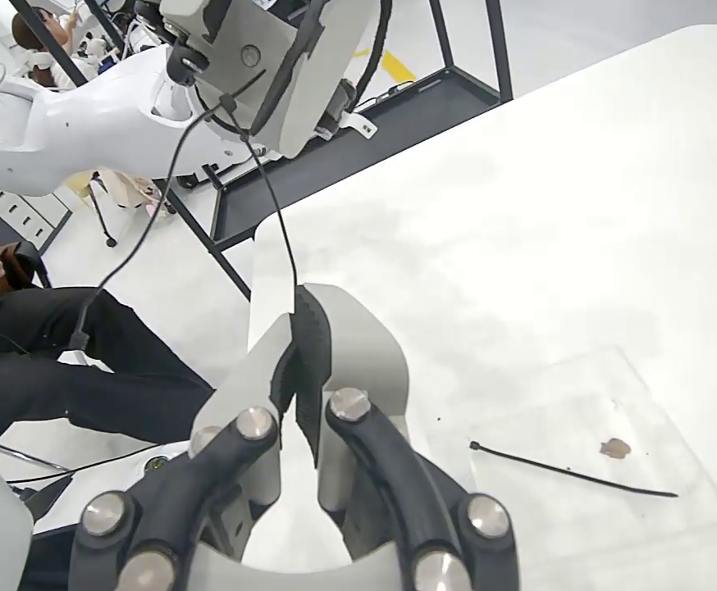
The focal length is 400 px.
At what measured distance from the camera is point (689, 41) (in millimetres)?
408

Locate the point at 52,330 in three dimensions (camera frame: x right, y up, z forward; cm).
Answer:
(-63.8, -7.4, 75.9)

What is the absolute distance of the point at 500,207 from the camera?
373 millimetres

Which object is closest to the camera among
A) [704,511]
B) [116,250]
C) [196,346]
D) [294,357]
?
[294,357]

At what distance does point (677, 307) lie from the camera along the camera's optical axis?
0.887 ft

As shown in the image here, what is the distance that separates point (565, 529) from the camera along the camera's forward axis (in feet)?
0.718

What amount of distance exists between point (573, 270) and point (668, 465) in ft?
0.467

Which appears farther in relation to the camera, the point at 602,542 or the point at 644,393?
the point at 644,393

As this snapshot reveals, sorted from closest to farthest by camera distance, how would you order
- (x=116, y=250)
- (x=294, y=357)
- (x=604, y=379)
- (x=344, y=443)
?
(x=344, y=443), (x=294, y=357), (x=604, y=379), (x=116, y=250)

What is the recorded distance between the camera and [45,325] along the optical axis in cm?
75.4

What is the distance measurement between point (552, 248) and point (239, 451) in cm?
31.7

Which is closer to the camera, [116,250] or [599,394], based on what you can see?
[599,394]

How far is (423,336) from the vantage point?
0.321m

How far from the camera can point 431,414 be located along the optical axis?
0.282m

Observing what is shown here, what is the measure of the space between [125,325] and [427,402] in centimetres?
72.5

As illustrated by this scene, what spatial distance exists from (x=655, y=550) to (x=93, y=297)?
874 millimetres

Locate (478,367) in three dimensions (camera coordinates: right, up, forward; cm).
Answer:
(8.3, -5.0, 29.2)

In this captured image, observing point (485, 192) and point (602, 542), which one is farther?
point (485, 192)

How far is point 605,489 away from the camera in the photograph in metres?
0.224

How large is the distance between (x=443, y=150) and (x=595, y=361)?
286 mm

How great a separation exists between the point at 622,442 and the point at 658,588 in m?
0.071

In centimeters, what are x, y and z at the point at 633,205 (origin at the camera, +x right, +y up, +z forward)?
(21.6, 7.2, 32.5)

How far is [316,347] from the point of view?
0.321 feet
